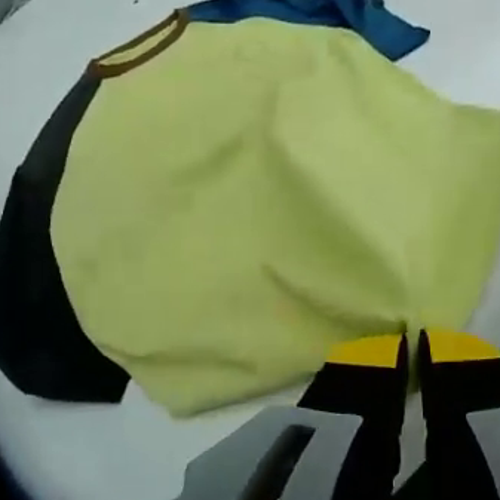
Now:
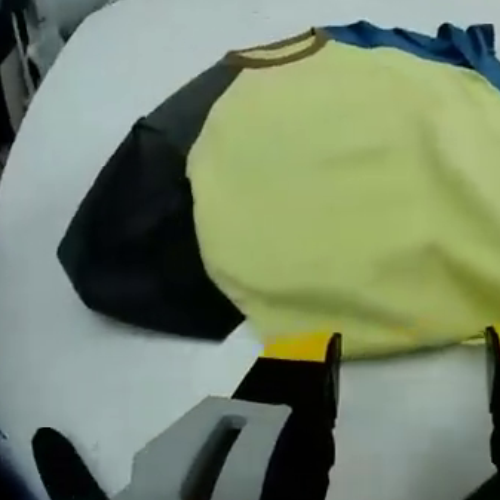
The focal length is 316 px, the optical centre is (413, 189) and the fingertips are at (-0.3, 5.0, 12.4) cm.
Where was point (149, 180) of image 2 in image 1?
[28, 243]
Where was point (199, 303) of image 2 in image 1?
[94, 370]
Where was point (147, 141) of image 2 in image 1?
[26, 194]
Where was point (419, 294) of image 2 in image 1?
[263, 329]
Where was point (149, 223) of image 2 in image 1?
[36, 297]
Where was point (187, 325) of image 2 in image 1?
[91, 392]
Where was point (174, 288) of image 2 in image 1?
[73, 360]
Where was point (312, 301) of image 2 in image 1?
[175, 355]
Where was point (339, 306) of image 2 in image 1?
[199, 355]
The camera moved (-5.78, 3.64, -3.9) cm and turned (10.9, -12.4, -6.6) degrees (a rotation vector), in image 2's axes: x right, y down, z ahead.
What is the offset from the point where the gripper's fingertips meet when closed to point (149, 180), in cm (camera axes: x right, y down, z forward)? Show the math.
Same point in image 1: (28, 243)
Lens distortion: large, but it has little effect on this depth
With the camera's turn undone = (28, 243) rotated by (-10.9, 12.4, 6.6) degrees = (149, 256)
Shift in y = 256 - 180 = 76 px
Pixels from centre = 256 - 189 = 67 px
Depth = (focal length * move down - pixels from centre * move ahead) / shift = (316 * 3.64 - 67 * (-3.9)) / 76 = (1150.24 - (-261.3)) / 76 = 1411.54 / 76 = 18.6 cm
Right of the camera ≈ -21.2 cm
Down from the camera ≈ -0.8 cm
From the fingertips = (right, down, depth) - fingertips = (-21.2, -0.8, 18.6) - (-0.3, 5.0, 12.4) = (-20.9, -5.8, 6.2) cm
Between the fingers? no
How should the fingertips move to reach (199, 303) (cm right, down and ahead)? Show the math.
Same point in image 1: (94, 370)
Lens distortion: too large to triangulate
Depth by eye ≈ 14.3 cm
Right of the camera ≈ -12.4 cm
Down from the camera ≈ 6.6 cm
From the fingertips = (right, down, depth) - fingertips = (-12.4, 6.6, 14.3) - (-0.3, 5.0, 12.4) = (-12.1, 1.6, 1.9) cm
Between the fingers? no
